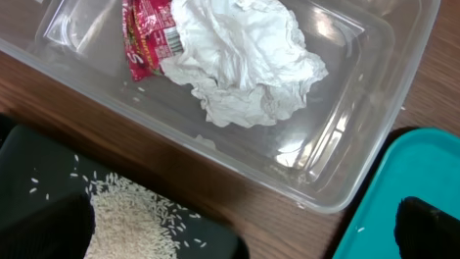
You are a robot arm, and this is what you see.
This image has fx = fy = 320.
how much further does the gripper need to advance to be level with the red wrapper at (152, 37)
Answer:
approx. 0.222 m
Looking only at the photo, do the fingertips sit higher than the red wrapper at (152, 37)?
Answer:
no
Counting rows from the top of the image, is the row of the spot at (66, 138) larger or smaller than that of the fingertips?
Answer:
smaller
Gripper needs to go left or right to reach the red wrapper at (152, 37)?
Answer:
left
